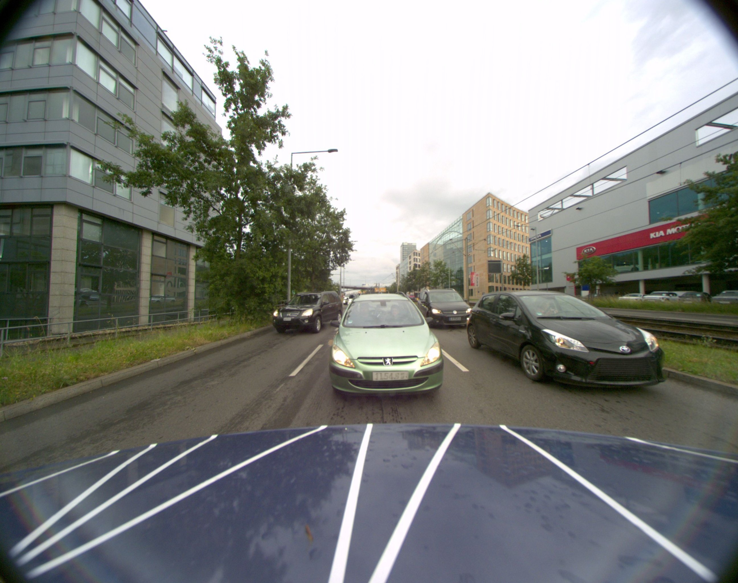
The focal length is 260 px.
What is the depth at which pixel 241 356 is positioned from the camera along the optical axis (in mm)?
7136

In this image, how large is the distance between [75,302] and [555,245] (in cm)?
6126

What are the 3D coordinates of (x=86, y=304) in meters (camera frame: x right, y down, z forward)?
(-17.99, 0.66, 16.44)

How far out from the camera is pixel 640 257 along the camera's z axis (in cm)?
4153

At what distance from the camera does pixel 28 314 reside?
49.9 feet

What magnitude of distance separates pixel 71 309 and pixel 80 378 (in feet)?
53.9

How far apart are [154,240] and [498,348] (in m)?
26.6

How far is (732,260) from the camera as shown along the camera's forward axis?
1844 cm

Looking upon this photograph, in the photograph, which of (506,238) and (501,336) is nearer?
(501,336)

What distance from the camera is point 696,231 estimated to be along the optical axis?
659 inches

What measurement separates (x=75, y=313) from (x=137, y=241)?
6.53 metres

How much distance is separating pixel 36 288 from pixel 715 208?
4426cm

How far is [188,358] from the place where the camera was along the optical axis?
6.73 m

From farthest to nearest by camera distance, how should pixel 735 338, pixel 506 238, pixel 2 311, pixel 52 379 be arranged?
pixel 506 238 > pixel 2 311 > pixel 735 338 > pixel 52 379

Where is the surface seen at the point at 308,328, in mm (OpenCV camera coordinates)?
(-2333, 1280, 9769)

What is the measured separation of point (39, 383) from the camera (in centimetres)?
423

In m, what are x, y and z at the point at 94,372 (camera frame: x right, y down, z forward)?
(-5.48, 1.54, 5.15)

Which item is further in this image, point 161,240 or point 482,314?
point 161,240

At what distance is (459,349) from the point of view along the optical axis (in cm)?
725

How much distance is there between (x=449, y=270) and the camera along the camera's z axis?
7144 cm

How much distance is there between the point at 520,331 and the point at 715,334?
10102mm

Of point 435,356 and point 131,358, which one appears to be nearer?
point 435,356

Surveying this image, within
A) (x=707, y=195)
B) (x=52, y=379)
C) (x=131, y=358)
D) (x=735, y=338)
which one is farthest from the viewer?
(x=707, y=195)
